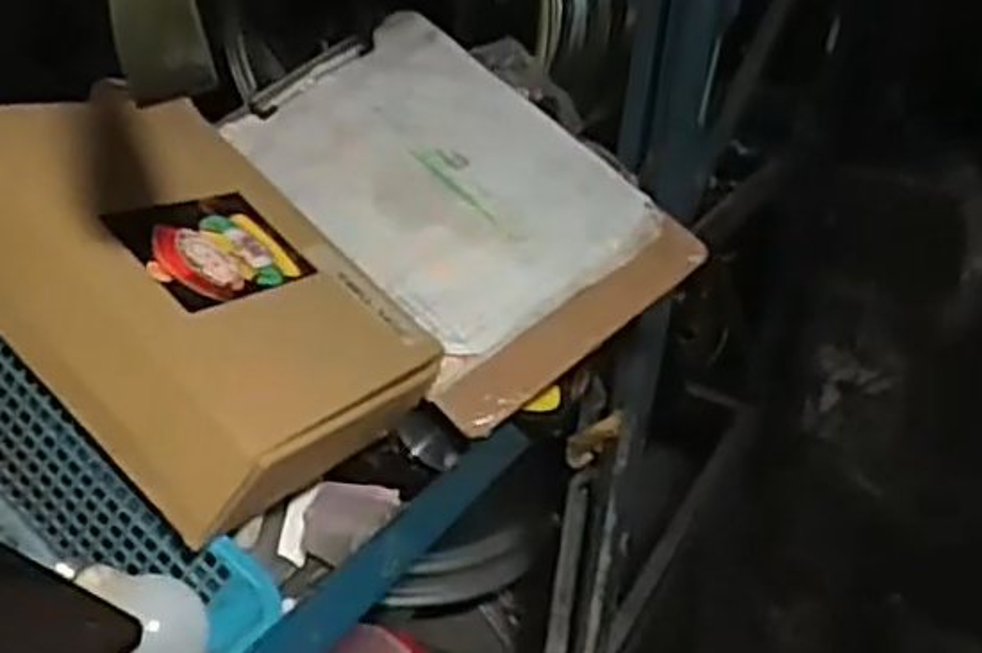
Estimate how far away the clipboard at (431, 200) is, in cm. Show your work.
Endpoints: (329, 51), (573, 367)
True size ≈ 30.2 cm
Apparent size = √((573 − 329)² + (367 − 51)²) = 399 px
Focal length ≈ 1090 px
Distance = focal length × true size ÷ apparent size = 1090 × 30.2 ÷ 399 = 82.5 cm
